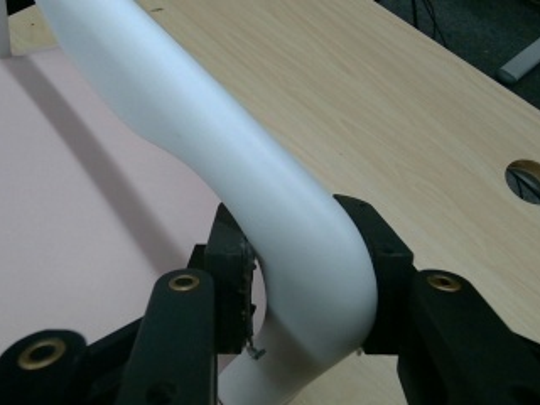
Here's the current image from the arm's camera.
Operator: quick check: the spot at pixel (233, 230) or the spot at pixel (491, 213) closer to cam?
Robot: The spot at pixel (233, 230)
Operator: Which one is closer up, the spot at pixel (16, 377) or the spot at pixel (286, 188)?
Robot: The spot at pixel (16, 377)
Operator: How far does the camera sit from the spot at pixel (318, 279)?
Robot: 7.6 cm
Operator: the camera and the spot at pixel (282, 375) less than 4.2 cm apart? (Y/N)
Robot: N
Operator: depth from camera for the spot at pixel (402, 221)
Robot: 33.2 cm
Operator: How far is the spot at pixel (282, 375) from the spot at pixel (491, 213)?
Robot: 32.1 cm
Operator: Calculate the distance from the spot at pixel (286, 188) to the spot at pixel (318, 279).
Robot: 2.0 cm
